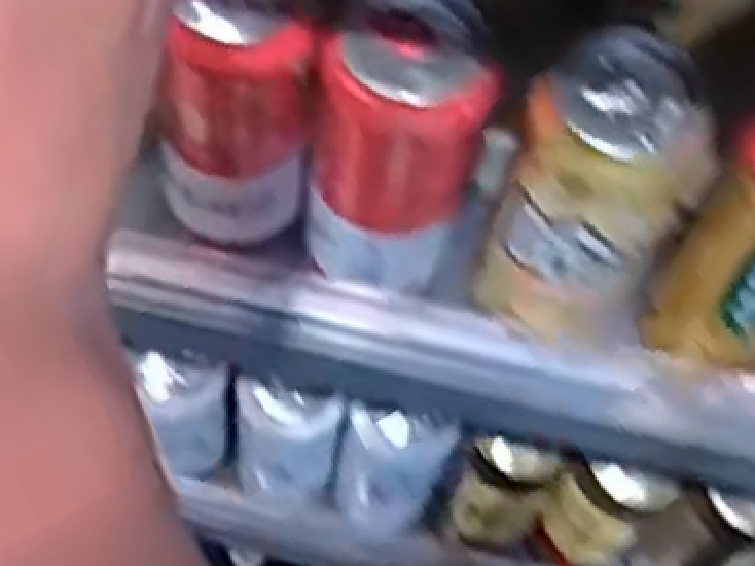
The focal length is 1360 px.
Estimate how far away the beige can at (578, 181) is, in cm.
53.5
